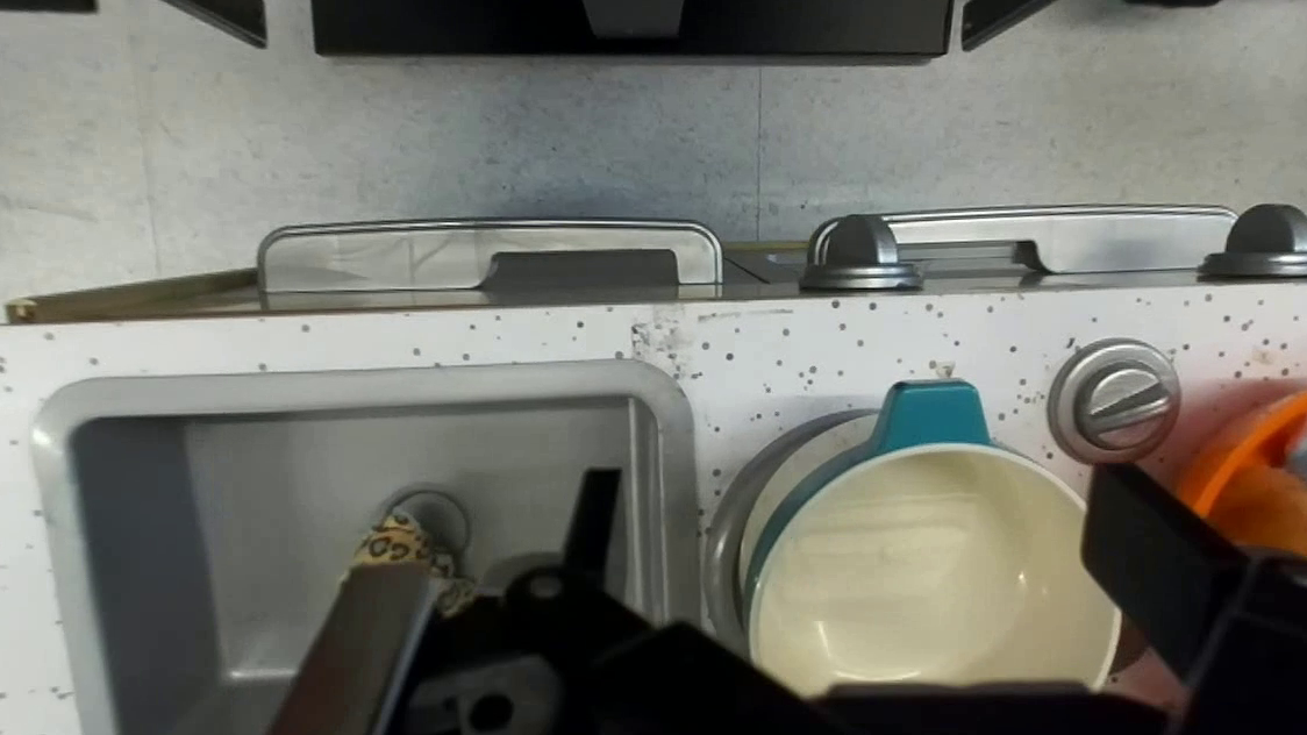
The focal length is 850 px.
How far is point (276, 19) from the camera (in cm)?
82.9
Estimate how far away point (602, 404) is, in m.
0.413
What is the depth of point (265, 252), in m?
0.455
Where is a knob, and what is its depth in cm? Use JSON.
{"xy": [1116, 390], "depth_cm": 34.2}
